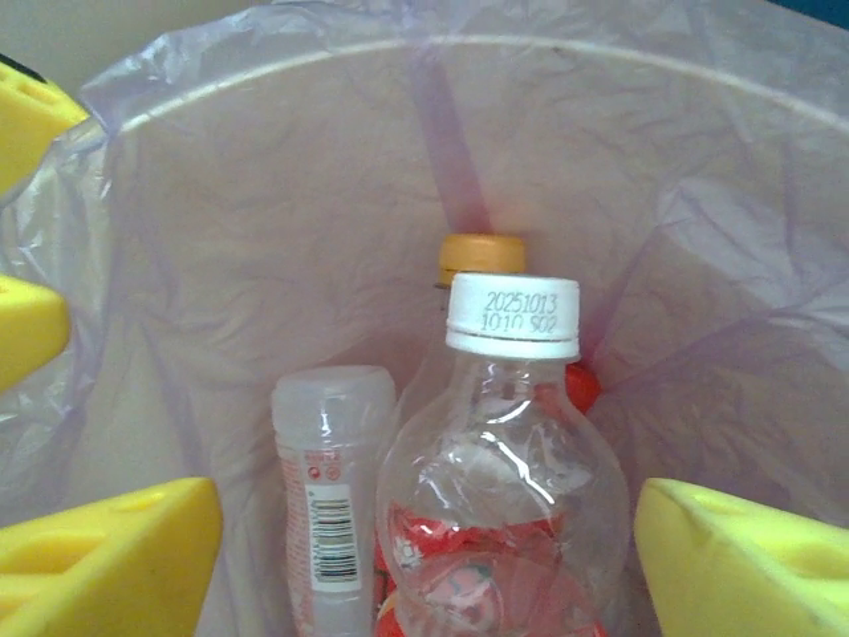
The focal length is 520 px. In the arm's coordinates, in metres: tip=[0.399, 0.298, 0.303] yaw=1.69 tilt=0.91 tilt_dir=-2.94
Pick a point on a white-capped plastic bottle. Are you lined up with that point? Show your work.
White-capped plastic bottle: pixel (498, 451)
Spot straight below the gripper: (449, 526)
Offset right in the picture ≈ 0.015 m
Offset up in the picture ≈ 0.019 m
Picture right, in the arm's axes = (cos(yaw), sin(yaw)) = (cos(1.69), sin(1.69)) = (-0.119, 0.993)
Picture up, in the arm's axes = (-sin(yaw), cos(yaw)) = (-0.993, -0.119)
Move = offset right × picture right + offset up × picture up = 0.015 × (-0.119, 0.993) + 0.019 × (-0.993, -0.119) = (-0.021, 0.013) m
Goal = tip + move = (0.399, 0.298) + (-0.021, 0.013) = (0.378, 0.311) m
Distance to move = √((-0.021)² + 0.013²) = 0.025 m
Lined up (within 0.02 m)? 0.025 ≥ 0.02, so no
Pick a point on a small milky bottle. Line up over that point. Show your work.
Small milky bottle: pixel (332, 491)
Spot straight below the gripper: (449, 526)
Offset right in the picture ≈ -0.052 m
Offset up in the picture ≈ 0.017 m
Picture right, in the arm's axes = (cos(yaw), sin(yaw)) = (cos(1.69), sin(1.69)) = (-0.119, 0.993)
Picture up, in the arm's axes = (-sin(yaw), cos(yaw)) = (-0.993, -0.119)
Move = offset right × picture right + offset up × picture up = -0.052 × (-0.119, 0.993) + 0.017 × (-0.993, -0.119) = (-0.011, -0.054) m
Goal = tip + move = (0.399, 0.298) + (-0.011, -0.054) = (0.388, 0.244) m
Distance to move = √((-0.011)² + (-0.054)²) = 0.055 m
Already lined up (within 0.02 m)? 0.055 ≥ 0.02, so no
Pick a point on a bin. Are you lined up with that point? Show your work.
Bin: pixel (398, 53)
Spot straight below the gripper: (449, 526)
Offset right in the picture ≈ -0.007 m
Offset up in the picture ≈ 0.109 m
Picture right, in the arm's axes = (cos(yaw), sin(yaw)) = (cos(1.69), sin(1.69)) = (-0.119, 0.993)
Picture up, in the arm's axes = (-sin(yaw), cos(yaw)) = (-0.993, -0.119)
Move = offset right × picture right + offset up × picture up = -0.007 × (-0.119, 0.993) + 0.109 × (-0.993, -0.119) = (-0.107, -0.020) m
Goal = tip + move = (0.399, 0.298) + (-0.107, -0.020) = (0.292, 0.278) m
Distance to move = √((-0.107)² + (-0.020)²) = 0.109 m
Lined up (within 0.02 m)? 0.109 ≥ 0.02, so no
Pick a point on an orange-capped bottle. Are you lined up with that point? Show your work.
Orange-capped bottle: pixel (480, 252)
Spot straight below the gripper: (449, 526)
Offset right in the picture ≈ 0.012 m
Offset up in the picture ≈ 0.084 m
Picture right, in the arm's axes = (cos(yaw), sin(yaw)) = (cos(1.69), sin(1.69)) = (-0.119, 0.993)
Picture up, in the arm's axes = (-sin(yaw), cos(yaw)) = (-0.993, -0.119)
Move = offset right × picture right + offset up × picture up = 0.012 × (-0.119, 0.993) + 0.084 × (-0.993, -0.119) = (-0.085, 0.002) m
Goal = tip + move = (0.399, 0.298) + (-0.085, 0.002) = (0.314, 0.300) m
Distance to move = √((-0.085)² + 0.002²) = 0.085 m
Lined up (within 0.02 m)? 0.085 ≥ 0.02, so no
